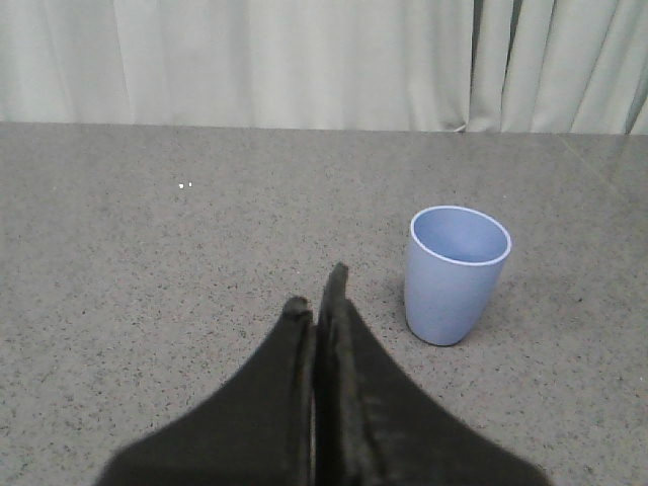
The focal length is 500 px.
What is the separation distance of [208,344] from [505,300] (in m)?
0.285

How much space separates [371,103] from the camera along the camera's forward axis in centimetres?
77.2

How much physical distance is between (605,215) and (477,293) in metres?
0.338

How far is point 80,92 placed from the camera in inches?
28.72

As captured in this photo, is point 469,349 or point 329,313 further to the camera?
point 469,349

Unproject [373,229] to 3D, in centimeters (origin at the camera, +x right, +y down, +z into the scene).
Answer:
(5.6, 1.0, 57.5)

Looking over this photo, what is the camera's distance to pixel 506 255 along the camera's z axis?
37.3cm

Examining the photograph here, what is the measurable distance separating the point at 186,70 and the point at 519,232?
504 mm

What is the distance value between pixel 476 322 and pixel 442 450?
42.6 cm

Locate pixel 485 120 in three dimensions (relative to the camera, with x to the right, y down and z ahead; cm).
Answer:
(25.8, -16.0, 80.0)

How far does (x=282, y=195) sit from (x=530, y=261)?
0.973 feet

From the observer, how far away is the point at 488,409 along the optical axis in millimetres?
386

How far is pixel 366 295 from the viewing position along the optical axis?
0.484 meters

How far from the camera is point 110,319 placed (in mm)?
443

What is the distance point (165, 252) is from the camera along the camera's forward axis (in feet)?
1.712

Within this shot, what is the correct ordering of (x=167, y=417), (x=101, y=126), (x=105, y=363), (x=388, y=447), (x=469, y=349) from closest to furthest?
1. (x=388, y=447)
2. (x=167, y=417)
3. (x=105, y=363)
4. (x=469, y=349)
5. (x=101, y=126)

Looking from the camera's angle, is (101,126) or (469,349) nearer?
(469,349)

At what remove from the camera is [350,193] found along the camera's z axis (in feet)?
2.086

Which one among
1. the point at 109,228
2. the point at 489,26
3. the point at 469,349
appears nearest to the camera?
the point at 469,349

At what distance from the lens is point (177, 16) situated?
2.212ft

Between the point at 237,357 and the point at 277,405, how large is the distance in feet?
1.190

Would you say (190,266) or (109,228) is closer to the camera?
(190,266)

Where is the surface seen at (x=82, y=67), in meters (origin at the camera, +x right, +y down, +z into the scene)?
(-0.342, -0.216, 0.707)
